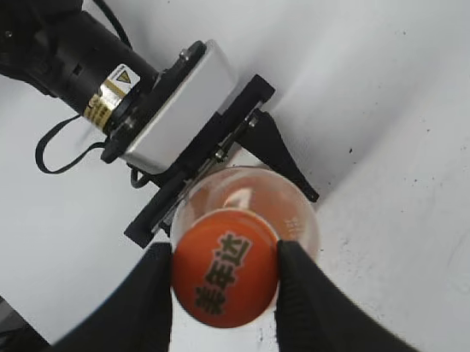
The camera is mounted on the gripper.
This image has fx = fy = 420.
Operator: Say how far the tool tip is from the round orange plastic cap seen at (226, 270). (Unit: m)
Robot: 0.018 meters
